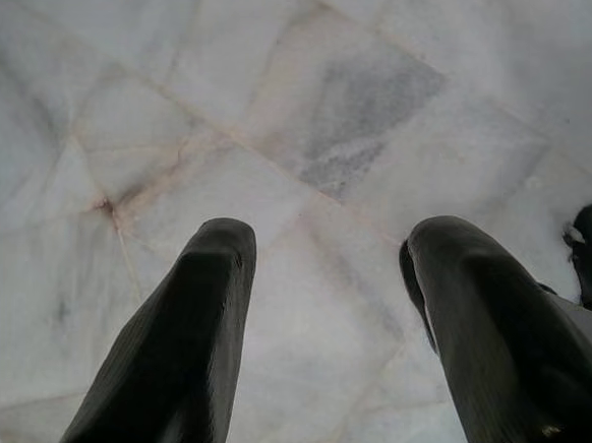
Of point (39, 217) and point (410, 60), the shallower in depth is point (410, 60).
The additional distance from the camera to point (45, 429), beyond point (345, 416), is 119 mm.
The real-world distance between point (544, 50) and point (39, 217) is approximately 878 mm.
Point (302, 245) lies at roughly 666 mm from the camera.
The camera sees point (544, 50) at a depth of 583 mm.
